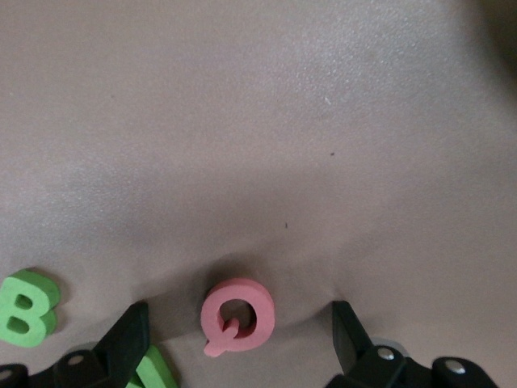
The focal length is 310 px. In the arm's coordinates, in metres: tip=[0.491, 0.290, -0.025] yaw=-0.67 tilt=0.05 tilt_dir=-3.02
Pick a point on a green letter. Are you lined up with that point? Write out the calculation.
Green letter: pixel (29, 295)
Spot straight below the gripper: (239, 309)
Gap right in the image ≈ -0.089 m
Gap up in the image ≈ 0.020 m
Image right, in the arm's axes = (cos(yaw), sin(yaw)) = (cos(-0.67), sin(-0.67)) = (0.784, -0.621)
Image up, in the arm's axes = (-sin(yaw), cos(yaw)) = (0.621, 0.784)
Move = gap right × image right + gap up × image up = -0.089 × (0.784, -0.621) + 0.020 × (0.621, 0.784) = (-0.057, 0.071) m
Goal = tip + move = (0.491, 0.290) + (-0.057, 0.071) = (0.434, 0.361) m
Distance to move = √((-0.057)² + 0.071²) = 0.091 m
Lined up (within 0.02 m)? 0.091 ≥ 0.02, so no
